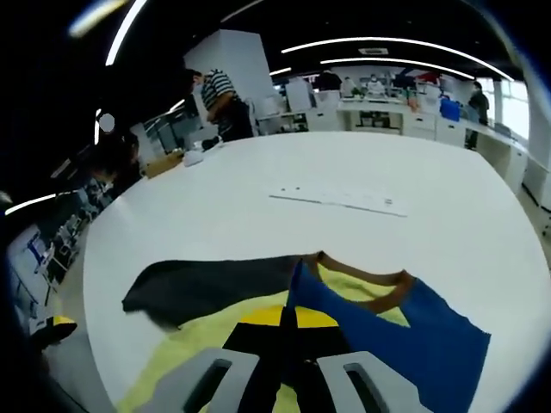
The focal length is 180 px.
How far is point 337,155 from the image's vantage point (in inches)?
20.08

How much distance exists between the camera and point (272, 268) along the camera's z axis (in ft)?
0.814

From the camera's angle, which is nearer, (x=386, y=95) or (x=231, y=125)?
(x=231, y=125)

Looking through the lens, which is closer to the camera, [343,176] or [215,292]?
[215,292]

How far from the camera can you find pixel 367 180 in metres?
0.373

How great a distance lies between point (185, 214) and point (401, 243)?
1.599 feet

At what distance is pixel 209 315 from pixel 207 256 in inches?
4.65

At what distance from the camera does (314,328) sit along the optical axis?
80 mm

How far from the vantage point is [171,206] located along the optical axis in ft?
1.685

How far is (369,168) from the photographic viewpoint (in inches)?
16.34

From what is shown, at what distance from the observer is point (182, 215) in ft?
1.444

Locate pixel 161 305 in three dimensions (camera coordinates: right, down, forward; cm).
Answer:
(-18.4, 12.5, 20.8)

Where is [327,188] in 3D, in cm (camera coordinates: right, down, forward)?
(9.2, -7.0, 37.7)

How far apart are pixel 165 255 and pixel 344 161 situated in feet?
1.654

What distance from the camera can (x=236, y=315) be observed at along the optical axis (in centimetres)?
19.7

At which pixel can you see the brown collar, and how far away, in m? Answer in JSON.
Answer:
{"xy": [397, 296], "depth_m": 0.167}

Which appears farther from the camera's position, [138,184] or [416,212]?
[138,184]

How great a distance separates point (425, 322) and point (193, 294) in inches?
11.87

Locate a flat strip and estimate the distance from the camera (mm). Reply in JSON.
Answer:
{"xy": [340, 199], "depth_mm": 340}
